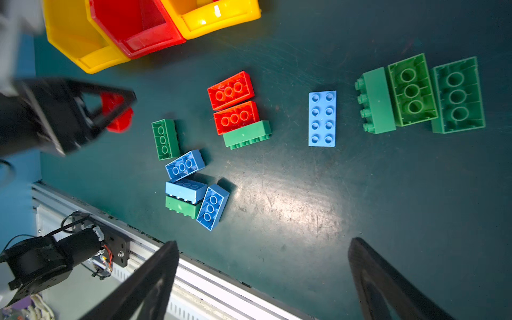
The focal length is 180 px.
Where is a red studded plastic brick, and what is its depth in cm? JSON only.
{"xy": [233, 90], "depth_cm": 26.1}
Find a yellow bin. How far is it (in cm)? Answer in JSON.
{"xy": [200, 17], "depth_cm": 24.1}
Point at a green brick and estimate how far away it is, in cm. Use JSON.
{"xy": [374, 98], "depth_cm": 19.1}
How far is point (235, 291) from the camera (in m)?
0.314
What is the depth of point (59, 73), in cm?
43.0
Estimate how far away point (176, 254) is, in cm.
9.7
